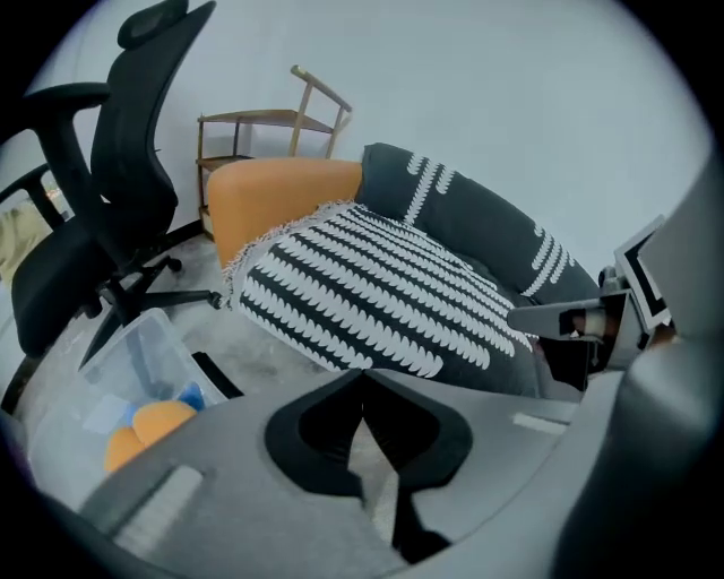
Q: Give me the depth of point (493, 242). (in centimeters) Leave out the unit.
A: 50.1
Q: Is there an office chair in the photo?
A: Yes, there is.
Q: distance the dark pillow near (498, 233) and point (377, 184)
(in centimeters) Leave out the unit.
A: 46.2
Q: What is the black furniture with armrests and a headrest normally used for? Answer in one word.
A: Sitting
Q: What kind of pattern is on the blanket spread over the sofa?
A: It has rows of white, scalloped stripes on a dark background.
